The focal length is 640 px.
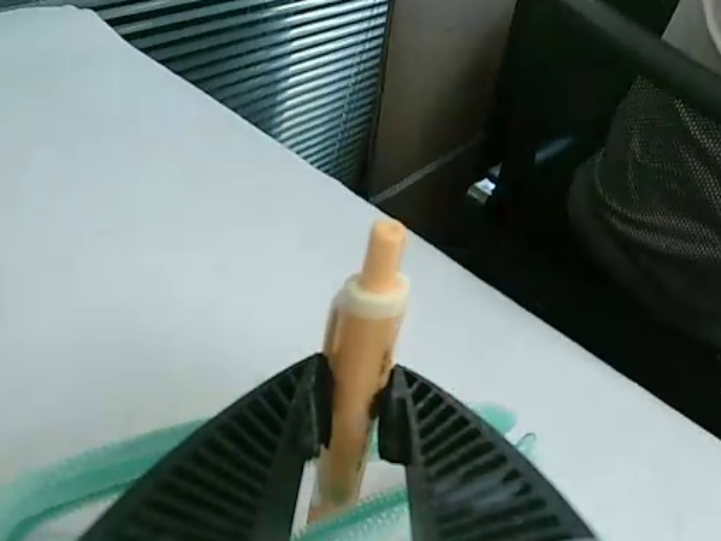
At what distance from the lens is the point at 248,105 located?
99.2cm

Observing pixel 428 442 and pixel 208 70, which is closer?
pixel 428 442

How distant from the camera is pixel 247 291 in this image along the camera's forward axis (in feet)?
1.477

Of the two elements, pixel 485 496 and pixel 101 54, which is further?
pixel 101 54

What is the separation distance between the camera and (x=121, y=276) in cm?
42.9

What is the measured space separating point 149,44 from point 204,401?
0.561 metres

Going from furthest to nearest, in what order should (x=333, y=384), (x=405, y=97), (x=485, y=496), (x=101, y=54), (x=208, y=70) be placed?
(x=405, y=97)
(x=208, y=70)
(x=101, y=54)
(x=333, y=384)
(x=485, y=496)

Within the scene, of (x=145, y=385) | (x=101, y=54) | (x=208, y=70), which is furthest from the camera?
(x=208, y=70)

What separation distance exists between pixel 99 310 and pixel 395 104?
0.947 m

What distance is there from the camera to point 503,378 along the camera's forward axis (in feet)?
1.481

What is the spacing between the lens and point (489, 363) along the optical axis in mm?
458

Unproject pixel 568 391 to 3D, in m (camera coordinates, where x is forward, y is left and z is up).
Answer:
(0.459, -0.148, -0.086)

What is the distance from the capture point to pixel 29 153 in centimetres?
48.3

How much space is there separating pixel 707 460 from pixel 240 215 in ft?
1.242

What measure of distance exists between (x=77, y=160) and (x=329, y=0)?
0.634 m

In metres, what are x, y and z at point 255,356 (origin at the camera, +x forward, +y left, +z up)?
(0.416, 0.068, -0.055)

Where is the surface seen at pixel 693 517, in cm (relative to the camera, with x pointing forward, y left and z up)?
(41.4, -21.2, -15.8)

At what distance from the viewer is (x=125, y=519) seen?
3.47 inches

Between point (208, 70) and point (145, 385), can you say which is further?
point (208, 70)

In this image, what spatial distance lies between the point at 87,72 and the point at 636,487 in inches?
21.55

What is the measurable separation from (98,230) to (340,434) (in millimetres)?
365

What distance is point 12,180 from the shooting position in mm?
459

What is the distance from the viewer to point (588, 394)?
462 mm
